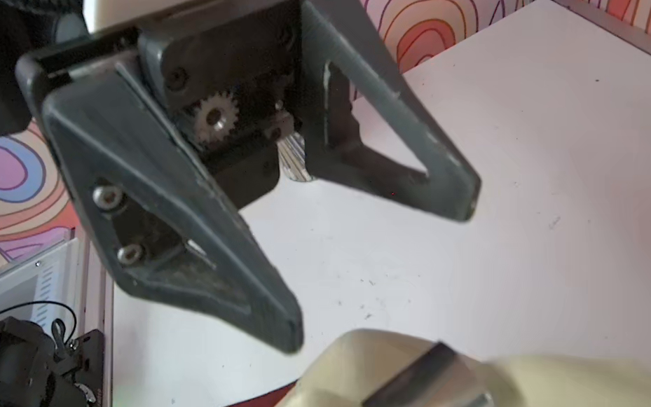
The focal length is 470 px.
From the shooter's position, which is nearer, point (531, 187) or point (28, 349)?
point (28, 349)

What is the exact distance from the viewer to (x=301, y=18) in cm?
16.2

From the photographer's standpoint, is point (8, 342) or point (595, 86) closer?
point (8, 342)

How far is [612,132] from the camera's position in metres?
0.51

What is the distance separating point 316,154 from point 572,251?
351mm

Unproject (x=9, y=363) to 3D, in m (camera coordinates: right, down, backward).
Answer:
(-0.290, 0.137, -0.415)

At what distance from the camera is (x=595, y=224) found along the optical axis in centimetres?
45.9

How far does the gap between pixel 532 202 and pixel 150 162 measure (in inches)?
17.95

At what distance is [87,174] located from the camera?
4.88 inches

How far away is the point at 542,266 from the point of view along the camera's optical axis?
0.45 metres

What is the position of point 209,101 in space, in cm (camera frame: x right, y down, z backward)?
(-4.1, -3.3, -16.0)

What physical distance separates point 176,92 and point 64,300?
0.60 meters

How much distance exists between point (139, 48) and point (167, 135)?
0.119ft

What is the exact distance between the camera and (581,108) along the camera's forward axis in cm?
54.6

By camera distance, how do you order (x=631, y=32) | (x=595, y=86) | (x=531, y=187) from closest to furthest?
1. (x=531, y=187)
2. (x=595, y=86)
3. (x=631, y=32)

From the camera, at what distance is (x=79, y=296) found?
62.6 centimetres

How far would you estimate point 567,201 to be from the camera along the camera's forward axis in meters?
0.48

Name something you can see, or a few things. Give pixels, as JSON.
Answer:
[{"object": "strap", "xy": [539, 405]}]
